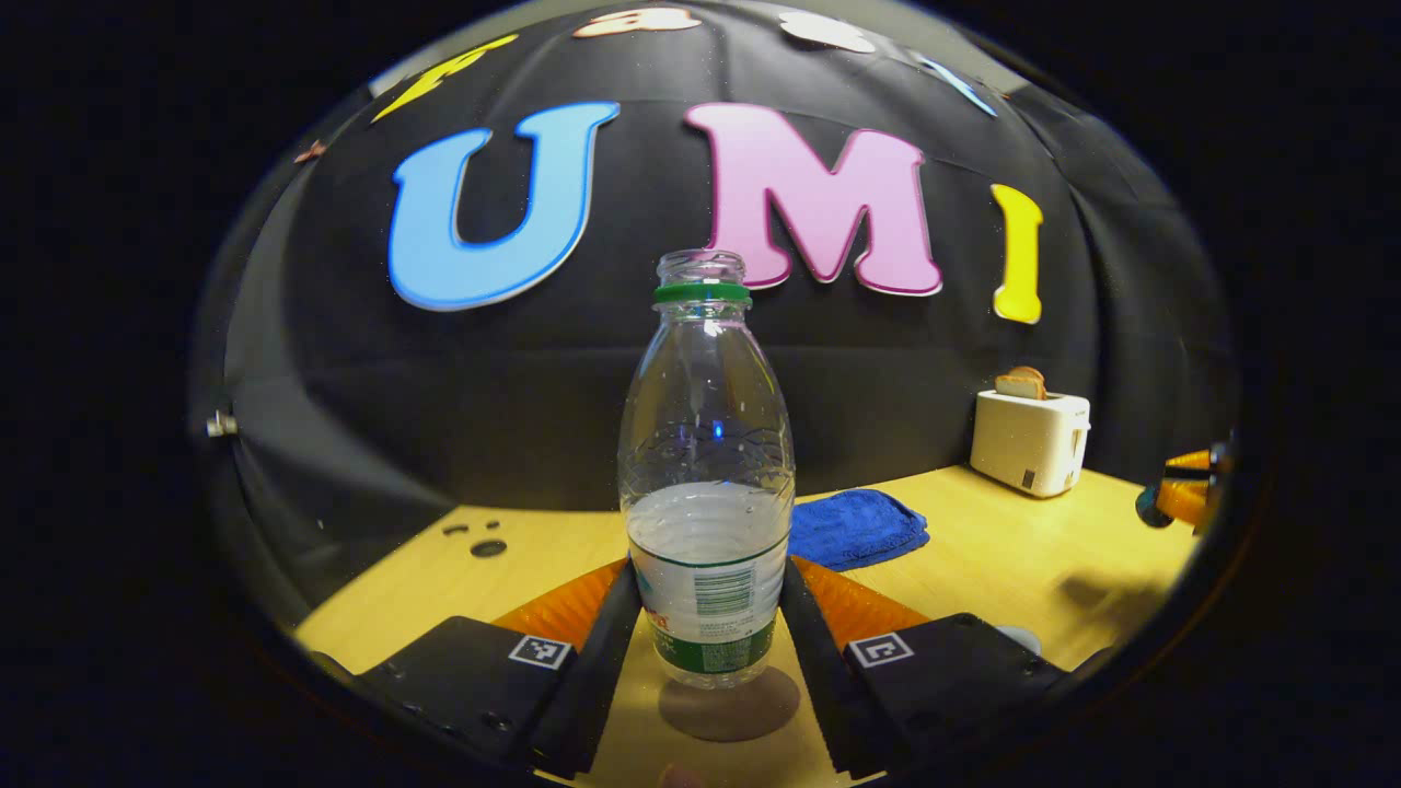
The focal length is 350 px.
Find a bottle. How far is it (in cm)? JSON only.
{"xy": [707, 439], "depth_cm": 9.5}
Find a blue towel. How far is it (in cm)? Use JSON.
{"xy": [858, 529], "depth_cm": 33.4}
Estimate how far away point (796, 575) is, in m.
0.117
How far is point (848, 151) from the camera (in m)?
0.312
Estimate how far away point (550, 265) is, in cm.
31.5
